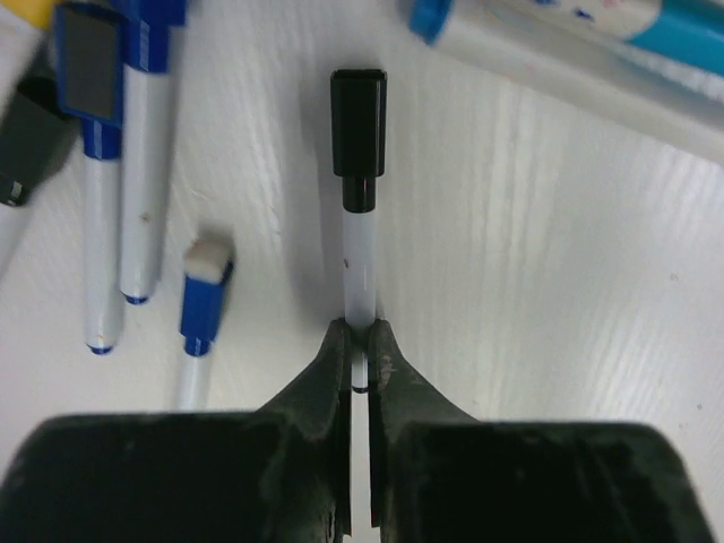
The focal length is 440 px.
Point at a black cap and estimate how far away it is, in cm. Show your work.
Pixel: (358, 89)
Opposite edges: (359, 70), (359, 177)
Apparent size = 177 - 70 = 107 px
True size: about 2.4 cm
Depth = focal length * true size / apparent size = 440 * 2.4 / 107 = 9.9 cm
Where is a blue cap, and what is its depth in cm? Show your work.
Pixel: (201, 308)
Opposite edges: (183, 302), (222, 311)
Apparent size = sqrt((222 - 183)^2 + (311 - 302)^2) = 40 px
True size: about 1.1 cm
Depth = focal length * true size / apparent size = 440 * 1.1 / 40 = 12.1 cm
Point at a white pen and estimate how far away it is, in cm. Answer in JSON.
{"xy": [152, 17], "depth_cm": 8.9}
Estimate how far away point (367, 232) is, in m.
0.120
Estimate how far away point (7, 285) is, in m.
0.138
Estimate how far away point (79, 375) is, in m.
0.160
